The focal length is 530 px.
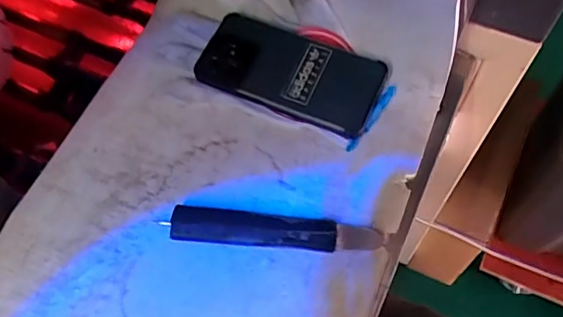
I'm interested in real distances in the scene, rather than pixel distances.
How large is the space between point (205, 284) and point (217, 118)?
0.146 m

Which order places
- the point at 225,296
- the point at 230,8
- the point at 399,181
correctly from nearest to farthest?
the point at 225,296 → the point at 399,181 → the point at 230,8

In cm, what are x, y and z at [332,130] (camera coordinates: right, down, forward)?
(4.4, -2.4, 45.3)

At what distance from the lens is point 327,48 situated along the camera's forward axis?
0.485 meters

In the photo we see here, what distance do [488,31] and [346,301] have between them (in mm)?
281

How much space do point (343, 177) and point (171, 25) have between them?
8.92 inches

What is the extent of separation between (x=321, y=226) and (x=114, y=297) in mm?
168

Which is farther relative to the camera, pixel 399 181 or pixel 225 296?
pixel 399 181

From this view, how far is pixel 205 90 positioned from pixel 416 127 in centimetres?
19.5

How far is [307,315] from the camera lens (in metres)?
0.393

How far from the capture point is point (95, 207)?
434 millimetres

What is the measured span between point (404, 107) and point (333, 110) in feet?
0.230

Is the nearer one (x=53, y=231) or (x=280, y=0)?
(x=53, y=231)

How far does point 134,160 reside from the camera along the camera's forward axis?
1.486ft

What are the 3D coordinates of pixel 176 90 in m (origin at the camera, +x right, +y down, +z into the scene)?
(-0.096, -0.062, 0.482)

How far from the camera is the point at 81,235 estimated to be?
1.392ft

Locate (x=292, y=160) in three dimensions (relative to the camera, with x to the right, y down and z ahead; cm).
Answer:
(0.9, 0.2, 45.1)

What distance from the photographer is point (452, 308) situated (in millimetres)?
1090

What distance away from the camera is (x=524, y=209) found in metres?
0.902

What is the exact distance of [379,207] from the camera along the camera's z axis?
0.435 m

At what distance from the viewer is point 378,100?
46.9 centimetres

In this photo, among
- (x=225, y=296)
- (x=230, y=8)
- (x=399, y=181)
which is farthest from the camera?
(x=230, y=8)
